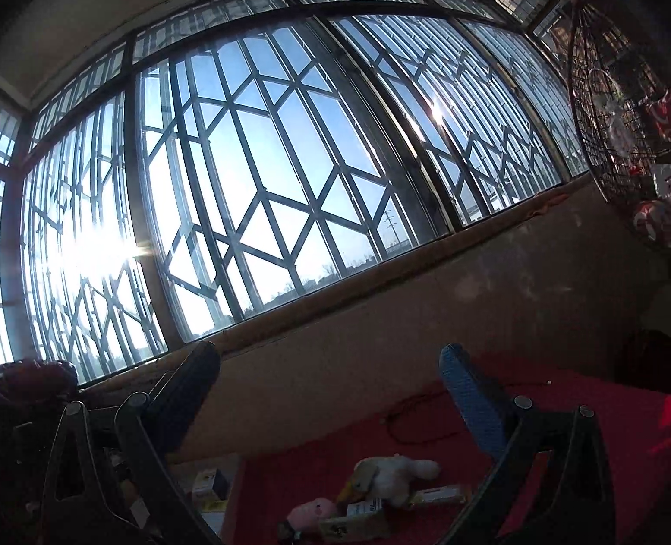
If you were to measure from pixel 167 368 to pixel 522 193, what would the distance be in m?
1.454

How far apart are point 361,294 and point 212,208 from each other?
544 mm

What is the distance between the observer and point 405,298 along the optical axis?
59.2 cm

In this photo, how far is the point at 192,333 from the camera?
0.692 meters

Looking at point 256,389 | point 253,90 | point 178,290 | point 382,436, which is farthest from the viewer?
point 253,90

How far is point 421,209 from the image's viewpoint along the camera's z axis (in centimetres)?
79.9

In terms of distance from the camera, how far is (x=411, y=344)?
582 millimetres

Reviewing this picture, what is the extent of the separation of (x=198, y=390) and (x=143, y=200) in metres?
0.866

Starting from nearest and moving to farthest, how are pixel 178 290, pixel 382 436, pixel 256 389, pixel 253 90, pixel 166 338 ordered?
pixel 382 436, pixel 256 389, pixel 166 338, pixel 178 290, pixel 253 90

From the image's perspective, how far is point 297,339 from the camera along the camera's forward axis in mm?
556

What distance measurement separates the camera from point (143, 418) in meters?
0.054

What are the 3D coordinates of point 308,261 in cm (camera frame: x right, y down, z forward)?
(-8.2, -3.3, 80.5)

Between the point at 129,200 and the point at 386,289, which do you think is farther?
the point at 129,200

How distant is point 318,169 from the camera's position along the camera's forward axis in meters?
0.838

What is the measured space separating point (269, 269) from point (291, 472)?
1.868 ft

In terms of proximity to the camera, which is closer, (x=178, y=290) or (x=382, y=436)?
(x=382, y=436)

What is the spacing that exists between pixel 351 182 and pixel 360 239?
0.194 meters

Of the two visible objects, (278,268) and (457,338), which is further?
(278,268)

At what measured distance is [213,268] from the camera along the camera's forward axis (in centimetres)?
75.4

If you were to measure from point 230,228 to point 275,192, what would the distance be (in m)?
0.184

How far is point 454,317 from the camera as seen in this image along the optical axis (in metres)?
0.601

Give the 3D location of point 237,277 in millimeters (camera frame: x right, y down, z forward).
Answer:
(-292, 15, 763)

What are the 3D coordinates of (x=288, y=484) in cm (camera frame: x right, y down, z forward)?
(-8.4, 39.5, 37.4)
